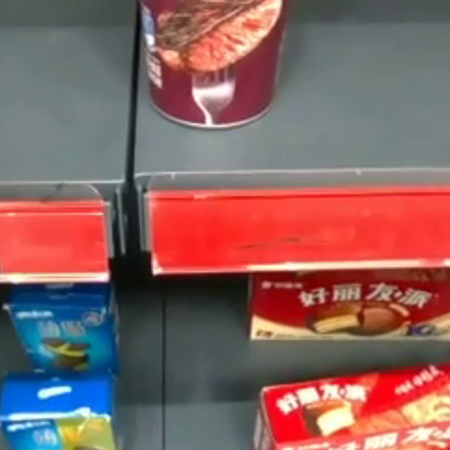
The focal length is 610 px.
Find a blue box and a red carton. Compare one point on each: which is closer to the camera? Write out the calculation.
Blue box: pixel (64, 312), depth ≈ 56.9 cm
Red carton: pixel (378, 424), depth ≈ 50.8 cm
Compare the depths: 50.8 < 56.9
Closer to the camera: red carton
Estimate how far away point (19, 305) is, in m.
0.563
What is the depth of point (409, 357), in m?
0.665
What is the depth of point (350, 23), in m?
0.355
